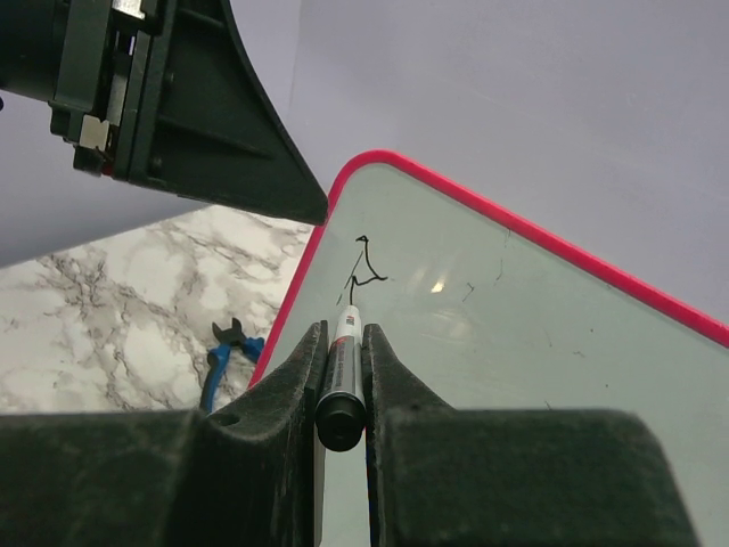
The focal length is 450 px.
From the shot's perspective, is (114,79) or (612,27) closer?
(114,79)

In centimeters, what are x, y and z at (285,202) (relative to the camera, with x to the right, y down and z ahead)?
(-3.5, -3.2, 18.9)

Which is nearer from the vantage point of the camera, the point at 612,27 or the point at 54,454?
the point at 54,454

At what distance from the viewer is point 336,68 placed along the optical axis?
65.6 centimetres

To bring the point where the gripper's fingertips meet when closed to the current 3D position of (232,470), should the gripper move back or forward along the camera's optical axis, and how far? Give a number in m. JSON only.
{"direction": "back", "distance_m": 0.101}

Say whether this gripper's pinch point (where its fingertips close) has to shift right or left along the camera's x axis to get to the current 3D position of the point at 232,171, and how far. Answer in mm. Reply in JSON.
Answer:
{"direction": "left", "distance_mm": 48}

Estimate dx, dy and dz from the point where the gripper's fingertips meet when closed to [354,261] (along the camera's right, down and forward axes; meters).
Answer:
(0.000, -0.027, 0.062)

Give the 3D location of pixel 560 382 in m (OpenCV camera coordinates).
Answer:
(0.074, 0.041, 0.171)

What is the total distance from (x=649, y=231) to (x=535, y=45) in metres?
0.243

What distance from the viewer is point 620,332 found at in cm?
15.9

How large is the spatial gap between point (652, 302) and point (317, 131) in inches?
25.30

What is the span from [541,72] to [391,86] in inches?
8.01

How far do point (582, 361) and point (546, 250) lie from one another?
0.044 meters

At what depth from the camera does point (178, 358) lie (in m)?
0.428

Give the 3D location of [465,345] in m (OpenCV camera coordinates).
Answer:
(0.041, 0.029, 0.188)

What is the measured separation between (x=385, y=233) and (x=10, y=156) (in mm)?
469

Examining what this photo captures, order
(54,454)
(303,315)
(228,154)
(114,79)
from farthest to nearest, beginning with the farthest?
(303,315) → (228,154) → (114,79) → (54,454)

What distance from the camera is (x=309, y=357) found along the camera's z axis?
112mm

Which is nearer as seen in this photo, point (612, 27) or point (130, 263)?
point (612, 27)

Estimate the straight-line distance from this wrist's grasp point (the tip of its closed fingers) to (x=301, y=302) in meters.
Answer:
0.086

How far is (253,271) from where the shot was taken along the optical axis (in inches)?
21.83

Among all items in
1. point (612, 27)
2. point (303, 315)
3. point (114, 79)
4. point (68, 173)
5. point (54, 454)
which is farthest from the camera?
point (68, 173)

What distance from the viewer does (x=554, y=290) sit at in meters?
0.169

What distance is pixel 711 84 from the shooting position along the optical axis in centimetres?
41.6

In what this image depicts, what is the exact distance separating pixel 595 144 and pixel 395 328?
16.14 inches

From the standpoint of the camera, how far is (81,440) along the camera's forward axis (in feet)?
0.109

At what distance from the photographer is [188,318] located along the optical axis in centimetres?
47.0
